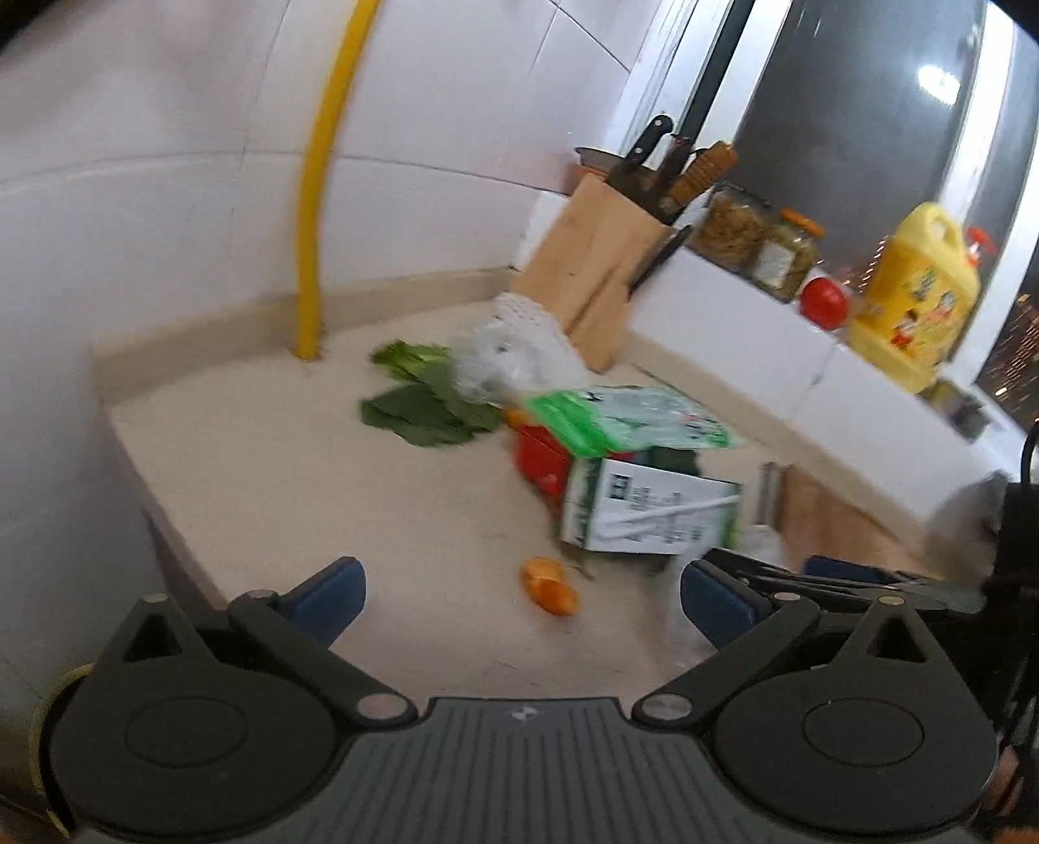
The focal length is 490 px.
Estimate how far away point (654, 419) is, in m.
0.318
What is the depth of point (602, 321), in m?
0.530
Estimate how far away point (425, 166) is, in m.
0.418
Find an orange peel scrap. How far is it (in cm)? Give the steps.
Pixel: (550, 585)
Edges: (532, 558), (565, 616)
Apparent size = sqrt((565 - 532)^2 + (616 - 558)^2) = 67 px
Real size ≈ 3.7 cm
Distance = focal length * real size / apparent size = 490 * 3.7 / 67 = 27.1 cm
